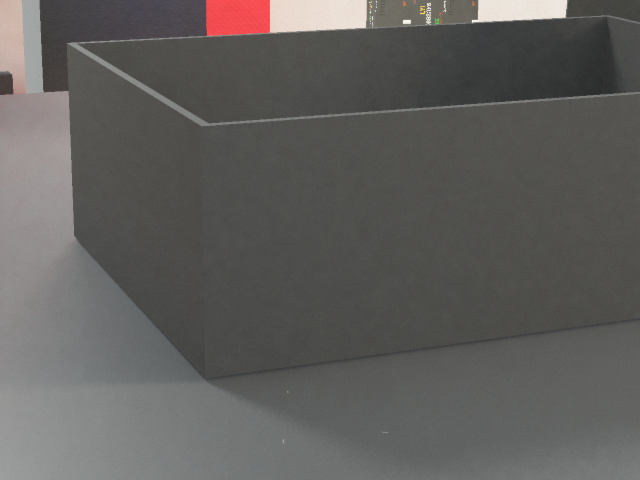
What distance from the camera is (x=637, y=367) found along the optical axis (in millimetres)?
726

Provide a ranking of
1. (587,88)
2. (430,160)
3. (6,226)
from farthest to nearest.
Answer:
(587,88), (6,226), (430,160)

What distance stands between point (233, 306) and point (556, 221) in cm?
17.3

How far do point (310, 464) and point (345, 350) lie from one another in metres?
0.12

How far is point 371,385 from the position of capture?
0.70 metres

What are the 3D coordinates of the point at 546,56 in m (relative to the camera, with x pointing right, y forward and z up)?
(0.154, 1.025, 0.125)

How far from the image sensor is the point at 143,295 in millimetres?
793

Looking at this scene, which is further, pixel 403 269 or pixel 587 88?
pixel 587 88

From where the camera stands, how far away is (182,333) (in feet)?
2.40

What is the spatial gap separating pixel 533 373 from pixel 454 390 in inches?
1.79

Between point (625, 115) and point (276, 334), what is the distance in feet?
0.69

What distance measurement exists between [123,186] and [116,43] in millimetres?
134

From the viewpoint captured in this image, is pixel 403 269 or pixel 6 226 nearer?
pixel 403 269

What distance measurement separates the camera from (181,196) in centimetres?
71.0

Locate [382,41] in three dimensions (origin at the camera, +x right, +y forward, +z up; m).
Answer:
(0.040, 0.975, 0.129)

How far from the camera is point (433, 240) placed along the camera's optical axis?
2.399 ft

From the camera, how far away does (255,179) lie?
0.69 m

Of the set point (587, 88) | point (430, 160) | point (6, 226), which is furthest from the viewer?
point (587, 88)

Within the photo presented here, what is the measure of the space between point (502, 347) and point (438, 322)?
0.04m

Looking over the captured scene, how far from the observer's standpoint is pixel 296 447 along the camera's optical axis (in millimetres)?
632

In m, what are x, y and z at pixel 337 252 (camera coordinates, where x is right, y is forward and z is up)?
(0.008, 0.713, -0.006)

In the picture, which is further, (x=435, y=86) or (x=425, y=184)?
(x=435, y=86)

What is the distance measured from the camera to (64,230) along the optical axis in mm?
952
